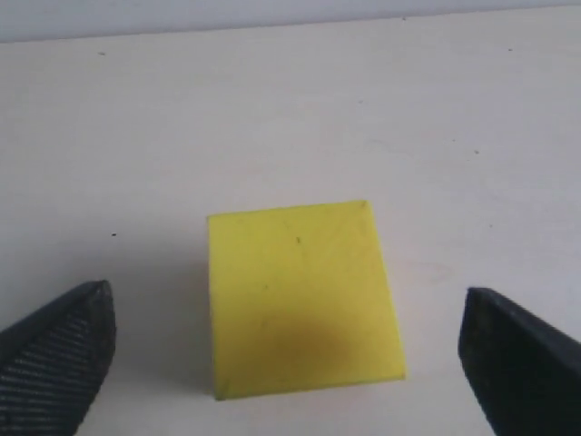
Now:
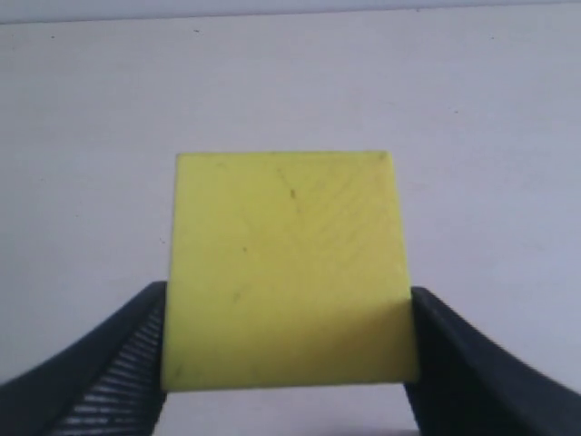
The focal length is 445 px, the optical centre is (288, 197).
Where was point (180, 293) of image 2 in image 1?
moved
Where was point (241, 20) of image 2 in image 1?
[179, 44]
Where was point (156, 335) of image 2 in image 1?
on the gripper
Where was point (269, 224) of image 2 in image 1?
moved
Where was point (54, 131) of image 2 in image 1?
out of view
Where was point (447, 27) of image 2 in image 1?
[461, 49]
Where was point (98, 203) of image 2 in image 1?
out of view
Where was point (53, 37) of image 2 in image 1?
out of view
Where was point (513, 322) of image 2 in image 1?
out of view
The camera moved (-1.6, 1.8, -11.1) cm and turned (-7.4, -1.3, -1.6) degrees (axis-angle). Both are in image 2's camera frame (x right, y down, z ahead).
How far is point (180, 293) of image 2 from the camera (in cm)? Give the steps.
Same point in image 1: it moved, so can't triangulate
Estimated depth ≈ 9.7 cm
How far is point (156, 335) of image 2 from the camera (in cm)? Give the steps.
Same point in image 1: it moves with the camera, so can't triangulate
Estimated depth ≈ 9.9 cm
